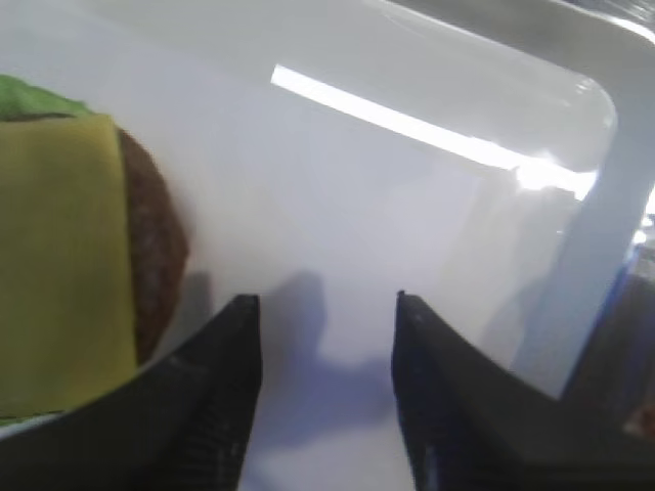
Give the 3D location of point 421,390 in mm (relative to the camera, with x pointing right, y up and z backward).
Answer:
(17, -30, -95)

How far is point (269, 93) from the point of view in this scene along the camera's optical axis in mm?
179

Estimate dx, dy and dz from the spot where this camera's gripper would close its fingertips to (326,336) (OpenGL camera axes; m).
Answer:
(-0.001, -0.006, -0.063)

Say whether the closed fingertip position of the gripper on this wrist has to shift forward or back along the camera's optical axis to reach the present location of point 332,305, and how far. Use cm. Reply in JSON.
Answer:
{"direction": "forward", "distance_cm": 6.2}

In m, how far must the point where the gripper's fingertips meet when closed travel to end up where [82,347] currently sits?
0.070

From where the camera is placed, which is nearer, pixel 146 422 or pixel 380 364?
pixel 146 422

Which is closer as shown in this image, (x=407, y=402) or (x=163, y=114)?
(x=407, y=402)

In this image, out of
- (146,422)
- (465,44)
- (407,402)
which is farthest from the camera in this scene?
(465,44)

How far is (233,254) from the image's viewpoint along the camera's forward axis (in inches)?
7.15

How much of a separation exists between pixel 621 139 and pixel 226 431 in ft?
0.530

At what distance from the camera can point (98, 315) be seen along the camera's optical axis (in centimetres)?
13.7

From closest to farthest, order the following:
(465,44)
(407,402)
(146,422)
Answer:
(146,422) → (407,402) → (465,44)

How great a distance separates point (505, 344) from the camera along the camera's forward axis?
18.1cm

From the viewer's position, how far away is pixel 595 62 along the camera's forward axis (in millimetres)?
169

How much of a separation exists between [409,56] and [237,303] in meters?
0.113

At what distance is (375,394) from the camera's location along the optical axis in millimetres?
183

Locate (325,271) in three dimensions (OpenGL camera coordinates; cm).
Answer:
(-0.2, -1.5, -18.1)

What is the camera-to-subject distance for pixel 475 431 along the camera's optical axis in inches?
2.46

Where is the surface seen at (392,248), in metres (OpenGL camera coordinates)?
(0.022, -0.007, -0.180)

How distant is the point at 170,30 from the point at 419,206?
108 mm

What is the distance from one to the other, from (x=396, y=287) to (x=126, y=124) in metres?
0.114

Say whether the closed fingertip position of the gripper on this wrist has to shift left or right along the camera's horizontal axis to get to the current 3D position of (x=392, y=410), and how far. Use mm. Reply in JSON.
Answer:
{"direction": "right", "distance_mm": 23}

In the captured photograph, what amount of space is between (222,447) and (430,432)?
3.6 centimetres

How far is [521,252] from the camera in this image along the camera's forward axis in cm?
17.9

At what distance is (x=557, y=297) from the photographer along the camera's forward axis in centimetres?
17.8

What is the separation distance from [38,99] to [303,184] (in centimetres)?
8.7

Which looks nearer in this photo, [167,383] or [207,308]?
[167,383]
